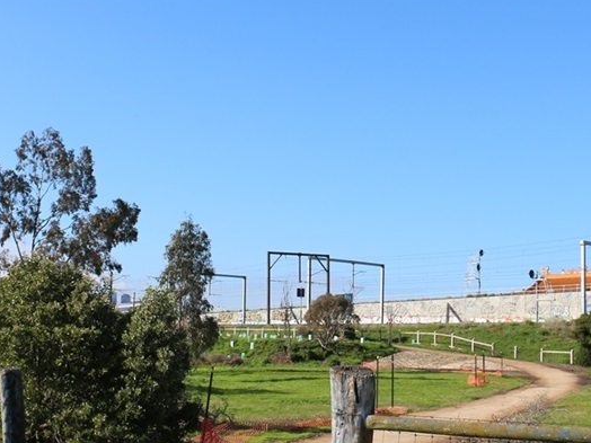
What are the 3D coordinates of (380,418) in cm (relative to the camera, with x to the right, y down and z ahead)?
(67, 155, 732)

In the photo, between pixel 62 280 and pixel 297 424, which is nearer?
pixel 62 280

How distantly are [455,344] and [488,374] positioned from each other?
59.9ft

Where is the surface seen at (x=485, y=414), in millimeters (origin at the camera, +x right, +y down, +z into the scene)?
(3750, 3811, 18484)

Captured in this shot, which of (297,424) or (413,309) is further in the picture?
(413,309)

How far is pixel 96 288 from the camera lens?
13883 millimetres

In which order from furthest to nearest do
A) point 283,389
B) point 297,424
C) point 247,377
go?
point 247,377 > point 283,389 > point 297,424

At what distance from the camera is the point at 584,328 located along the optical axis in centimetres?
4415

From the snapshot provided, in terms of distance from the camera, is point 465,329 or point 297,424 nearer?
point 297,424

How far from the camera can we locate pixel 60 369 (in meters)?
13.2

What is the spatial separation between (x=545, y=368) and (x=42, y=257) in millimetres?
29010

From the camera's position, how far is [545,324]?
182ft

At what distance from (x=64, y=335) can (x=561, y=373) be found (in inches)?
1072

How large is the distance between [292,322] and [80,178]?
24.0 metres

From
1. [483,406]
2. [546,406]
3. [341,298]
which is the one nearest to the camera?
[546,406]

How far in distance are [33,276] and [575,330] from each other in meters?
36.3

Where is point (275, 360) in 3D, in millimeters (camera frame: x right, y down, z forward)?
(-908, 6381, 43028)

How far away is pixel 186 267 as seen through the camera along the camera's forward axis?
43694 mm

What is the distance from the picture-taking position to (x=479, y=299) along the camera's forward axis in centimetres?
6392

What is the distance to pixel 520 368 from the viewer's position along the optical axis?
3835 centimetres

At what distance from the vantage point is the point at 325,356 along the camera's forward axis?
4327cm

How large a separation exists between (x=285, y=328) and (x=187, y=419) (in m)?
34.5

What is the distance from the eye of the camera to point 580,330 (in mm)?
44510
